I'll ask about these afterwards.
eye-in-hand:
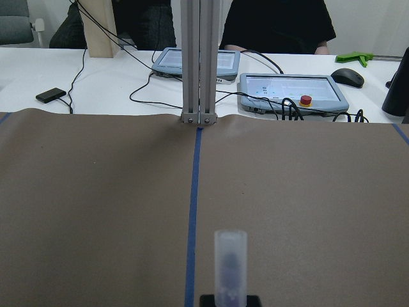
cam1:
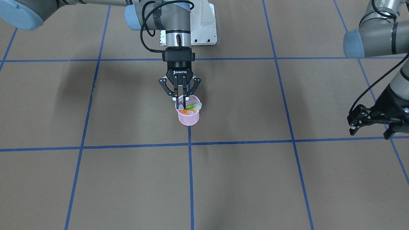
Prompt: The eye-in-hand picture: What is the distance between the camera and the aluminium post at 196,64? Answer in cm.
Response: 51.6

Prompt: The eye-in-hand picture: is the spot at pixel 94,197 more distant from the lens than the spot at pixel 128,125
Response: No.

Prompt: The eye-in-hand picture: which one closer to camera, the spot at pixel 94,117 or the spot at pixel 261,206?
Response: spot at pixel 261,206

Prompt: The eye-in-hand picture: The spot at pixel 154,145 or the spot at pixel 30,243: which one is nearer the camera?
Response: spot at pixel 30,243

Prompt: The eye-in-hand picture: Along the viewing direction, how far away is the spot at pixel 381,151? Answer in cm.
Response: 53.2

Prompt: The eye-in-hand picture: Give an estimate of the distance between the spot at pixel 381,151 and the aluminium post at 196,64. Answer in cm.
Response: 36.9

